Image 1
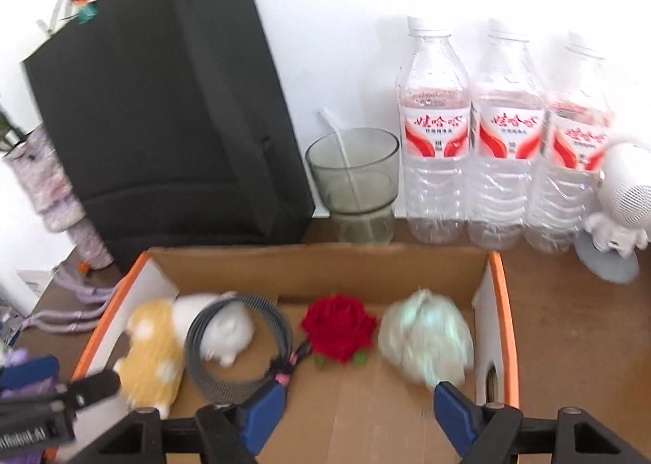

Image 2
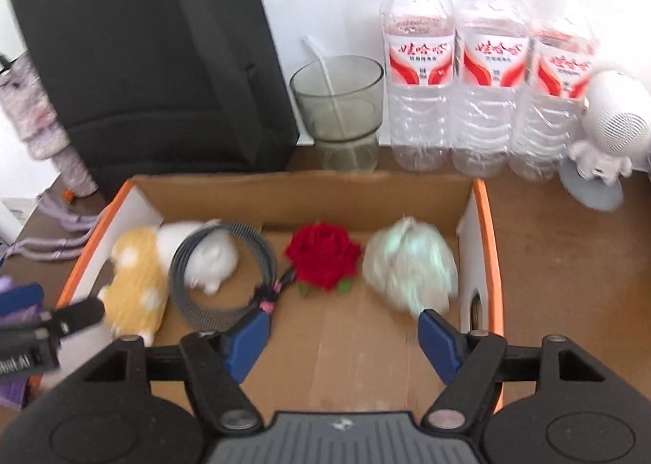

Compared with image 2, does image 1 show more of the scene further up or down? up
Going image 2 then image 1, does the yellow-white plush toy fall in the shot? yes
